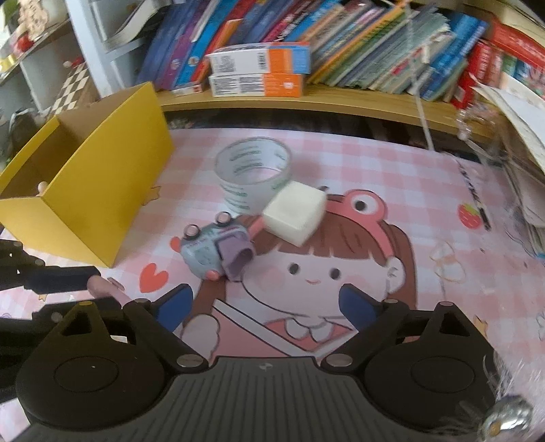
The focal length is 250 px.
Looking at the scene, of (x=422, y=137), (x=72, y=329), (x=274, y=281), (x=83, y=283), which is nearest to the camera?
(x=72, y=329)

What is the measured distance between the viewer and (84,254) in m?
0.228

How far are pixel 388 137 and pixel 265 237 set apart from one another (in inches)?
14.49

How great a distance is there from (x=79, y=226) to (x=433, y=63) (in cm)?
52.8

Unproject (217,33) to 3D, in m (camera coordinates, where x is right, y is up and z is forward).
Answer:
(-0.078, 0.323, 0.331)

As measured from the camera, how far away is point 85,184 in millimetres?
200

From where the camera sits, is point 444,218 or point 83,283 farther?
point 444,218

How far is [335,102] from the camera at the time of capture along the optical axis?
33.2 cm

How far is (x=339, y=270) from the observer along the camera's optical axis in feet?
0.719

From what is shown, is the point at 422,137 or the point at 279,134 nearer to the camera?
the point at 279,134

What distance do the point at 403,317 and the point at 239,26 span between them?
439mm

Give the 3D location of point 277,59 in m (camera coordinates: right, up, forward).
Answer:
(0.020, 0.238, 0.305)

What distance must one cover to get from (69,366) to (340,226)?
243 millimetres

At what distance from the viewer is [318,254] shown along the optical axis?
23.1 cm

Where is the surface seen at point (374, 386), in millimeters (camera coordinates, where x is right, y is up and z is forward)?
(24, -35, 44)

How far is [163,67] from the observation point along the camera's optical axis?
1.303 ft

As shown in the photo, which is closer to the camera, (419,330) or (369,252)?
(419,330)

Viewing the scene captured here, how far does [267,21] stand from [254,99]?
139 millimetres

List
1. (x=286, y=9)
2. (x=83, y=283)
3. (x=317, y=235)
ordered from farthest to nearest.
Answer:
(x=286, y=9)
(x=317, y=235)
(x=83, y=283)

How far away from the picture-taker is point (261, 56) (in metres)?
0.307

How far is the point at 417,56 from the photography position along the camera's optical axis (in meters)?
0.277

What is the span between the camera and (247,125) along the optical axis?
1.548 feet

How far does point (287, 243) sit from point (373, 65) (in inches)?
12.48
